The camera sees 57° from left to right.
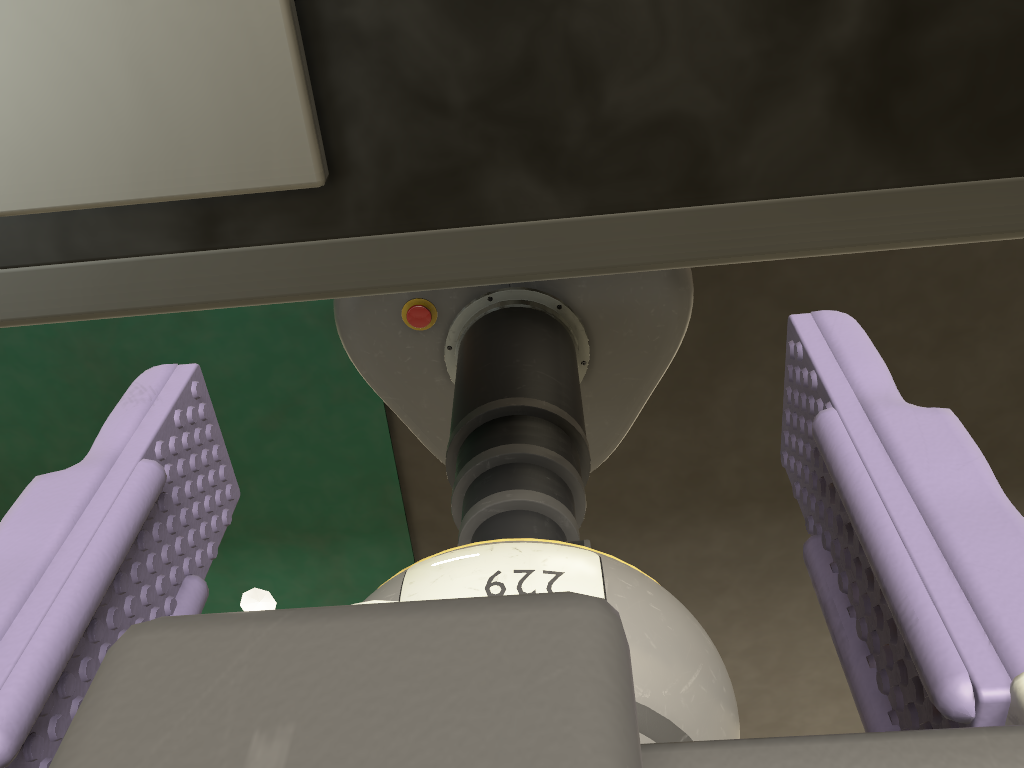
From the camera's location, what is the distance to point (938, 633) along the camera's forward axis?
9.1cm

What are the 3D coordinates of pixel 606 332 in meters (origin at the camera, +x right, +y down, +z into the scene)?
(0.127, -0.069, 1.264)

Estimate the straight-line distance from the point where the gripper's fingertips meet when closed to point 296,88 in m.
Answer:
0.40

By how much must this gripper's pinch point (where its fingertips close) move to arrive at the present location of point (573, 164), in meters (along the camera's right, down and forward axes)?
(0.038, -0.131, 0.385)

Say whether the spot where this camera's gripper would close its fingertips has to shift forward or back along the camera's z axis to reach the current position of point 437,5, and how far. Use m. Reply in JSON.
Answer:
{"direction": "forward", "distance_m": 0.340}

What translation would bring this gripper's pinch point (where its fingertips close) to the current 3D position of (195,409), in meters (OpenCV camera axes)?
(-0.048, 0.000, -0.009)

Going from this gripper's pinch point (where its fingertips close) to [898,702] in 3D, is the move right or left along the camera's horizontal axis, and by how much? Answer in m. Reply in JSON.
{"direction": "right", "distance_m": 0.046}

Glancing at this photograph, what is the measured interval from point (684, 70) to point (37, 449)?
1513mm

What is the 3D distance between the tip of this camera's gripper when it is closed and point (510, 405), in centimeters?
85.4

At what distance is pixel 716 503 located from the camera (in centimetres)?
174.0

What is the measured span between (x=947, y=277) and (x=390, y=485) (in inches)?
39.69

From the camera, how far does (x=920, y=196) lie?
55.3 centimetres

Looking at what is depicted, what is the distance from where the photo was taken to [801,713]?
6.669 ft

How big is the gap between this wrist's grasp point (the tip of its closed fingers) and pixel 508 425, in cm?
84.3

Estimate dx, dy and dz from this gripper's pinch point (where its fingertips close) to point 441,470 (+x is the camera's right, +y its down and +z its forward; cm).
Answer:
(-12.5, 15.3, 154.2)

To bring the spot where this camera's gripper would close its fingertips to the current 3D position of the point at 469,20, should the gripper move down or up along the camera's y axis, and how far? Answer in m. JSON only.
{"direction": "up", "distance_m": 0.199}

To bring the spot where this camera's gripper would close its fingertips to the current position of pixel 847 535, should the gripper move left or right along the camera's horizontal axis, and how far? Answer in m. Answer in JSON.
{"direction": "right", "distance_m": 0.046}

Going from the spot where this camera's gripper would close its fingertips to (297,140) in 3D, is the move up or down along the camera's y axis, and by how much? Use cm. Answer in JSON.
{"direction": "up", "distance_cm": 13.9}

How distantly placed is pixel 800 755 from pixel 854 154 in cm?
52.8

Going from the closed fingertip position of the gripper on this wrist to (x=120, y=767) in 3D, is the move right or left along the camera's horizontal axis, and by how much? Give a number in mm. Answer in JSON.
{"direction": "left", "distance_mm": 17}
